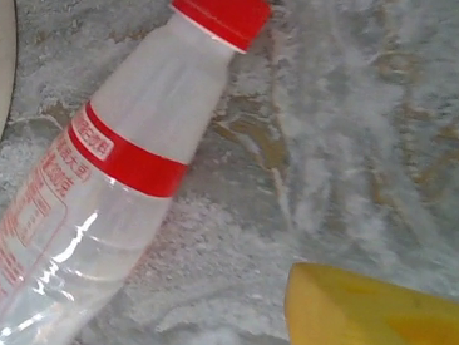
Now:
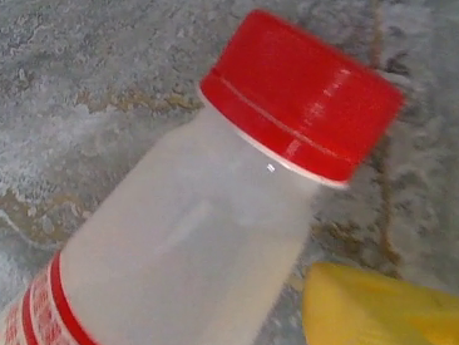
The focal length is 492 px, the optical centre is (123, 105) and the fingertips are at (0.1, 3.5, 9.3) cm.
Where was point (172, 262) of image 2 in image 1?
[152, 84]
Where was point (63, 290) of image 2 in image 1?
[91, 107]
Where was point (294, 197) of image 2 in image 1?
[219, 57]
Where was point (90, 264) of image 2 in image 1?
[108, 91]
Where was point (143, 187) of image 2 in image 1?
[140, 54]
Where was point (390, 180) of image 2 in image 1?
[274, 64]
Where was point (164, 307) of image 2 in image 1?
[145, 106]
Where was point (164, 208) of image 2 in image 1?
[151, 61]
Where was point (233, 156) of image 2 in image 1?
[189, 35]
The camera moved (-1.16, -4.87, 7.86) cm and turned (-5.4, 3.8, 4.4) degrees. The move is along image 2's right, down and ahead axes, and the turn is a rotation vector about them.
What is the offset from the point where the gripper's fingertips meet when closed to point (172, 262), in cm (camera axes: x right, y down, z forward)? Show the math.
Match in image 1: (152, 84)
Lens distortion: small
With the camera's turn undone = (152, 84) rotated by (5.4, -3.8, -4.4) degrees = (116, 36)
Parallax in y = 36 - 262 = -226 px
Pixels from centre = 36 - 105 = -69 px
Depth = (focal length × move down - pixels from centre × move ahead) / parallax = (492 × (-4.87) - (-69) × 7.86) / (-226) = (-2396.04 - (-542.34)) / (-226) = -1853.7 / (-226) = 8.2 cm
Right of the camera = (x - centre x) × depth / focal length = (172 - 123) × 8.2 / 492 = 0.8 cm
Down from the camera = (y - centre y) × depth / focal length = (262 - 105) × 8.2 / 492 = 2.6 cm
From the fingertips = (right, down, depth) - fingertips = (0.8, 2.6, 8.2) - (0.1, 3.5, 9.3) = (0.7, -0.9, -1.1) cm
Between the fingers? maybe
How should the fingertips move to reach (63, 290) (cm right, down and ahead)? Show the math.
Match in image 1: (91, 107)
Lens distortion: small
With the camera's turn undone = (91, 107) rotated by (5.4, -3.8, -4.4) degrees = (56, 64)
Parallax in y = 64 - 290 = -226 px
Pixels from centre = 64 - 105 = -41 px
Depth = (focal length × move down - pixels from centre × move ahead) / parallax = (492 × (-4.87) - (-41) × 7.86) / (-226) = (-2396.04 - (-322.26)) / (-226) = -2073.78 / (-226) = 9.2 cm
Right of the camera = (x - centre x) × depth / focal length = (63 - 123) × 9.2 / 492 = -1.1 cm
Down from the camera = (y - centre y) × depth / focal length = (290 - 105) × 9.2 / 492 = 3.5 cm
From the fingertips = (right, down, depth) - fingertips = (-1.1, 3.5, 9.2) - (0.1, 3.5, 9.3) = (-1.2, 0.0, -0.1) cm
Between the fingers? yes
